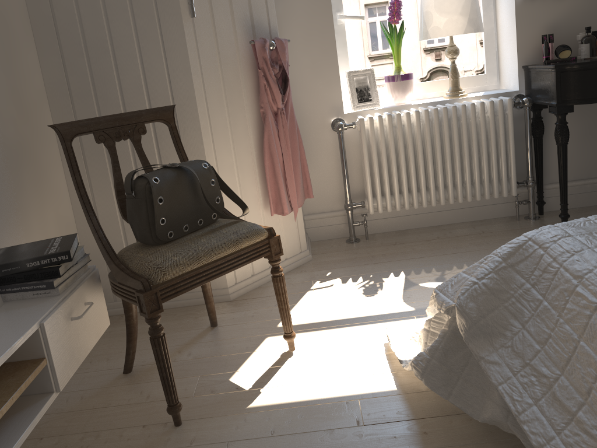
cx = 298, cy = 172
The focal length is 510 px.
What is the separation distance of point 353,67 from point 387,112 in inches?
17.7

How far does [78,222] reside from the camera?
2.23m

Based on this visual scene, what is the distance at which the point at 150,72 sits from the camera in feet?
6.92

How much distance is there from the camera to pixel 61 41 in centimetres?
208

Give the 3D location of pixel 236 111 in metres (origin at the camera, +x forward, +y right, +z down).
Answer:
(2.28, -0.27, -0.27)

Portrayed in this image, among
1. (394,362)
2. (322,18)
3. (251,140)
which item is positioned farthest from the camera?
(322,18)

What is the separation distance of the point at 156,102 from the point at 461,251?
157 centimetres

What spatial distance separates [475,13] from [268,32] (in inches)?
43.3

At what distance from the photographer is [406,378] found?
5.15 ft

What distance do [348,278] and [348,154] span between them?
757 millimetres

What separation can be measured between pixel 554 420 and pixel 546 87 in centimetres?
194

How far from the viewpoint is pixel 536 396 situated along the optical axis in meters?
1.02

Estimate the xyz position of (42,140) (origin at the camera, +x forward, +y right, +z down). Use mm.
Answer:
(2041, -1016, -124)

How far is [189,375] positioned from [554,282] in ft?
3.94

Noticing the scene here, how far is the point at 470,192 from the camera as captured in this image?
2.71 m

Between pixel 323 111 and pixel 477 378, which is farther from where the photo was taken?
pixel 323 111

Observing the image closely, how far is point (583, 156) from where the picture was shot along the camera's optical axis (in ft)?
9.33

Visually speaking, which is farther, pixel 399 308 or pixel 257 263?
pixel 257 263

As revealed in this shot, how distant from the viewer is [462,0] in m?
2.62

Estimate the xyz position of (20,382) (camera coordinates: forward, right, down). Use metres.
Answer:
(1.18, -0.64, 0.48)

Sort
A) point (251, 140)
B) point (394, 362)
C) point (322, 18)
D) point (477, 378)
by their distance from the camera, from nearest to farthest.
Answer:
point (477, 378)
point (394, 362)
point (251, 140)
point (322, 18)

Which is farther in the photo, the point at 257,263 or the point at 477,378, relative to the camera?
the point at 257,263

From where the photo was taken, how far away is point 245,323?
2.06 metres
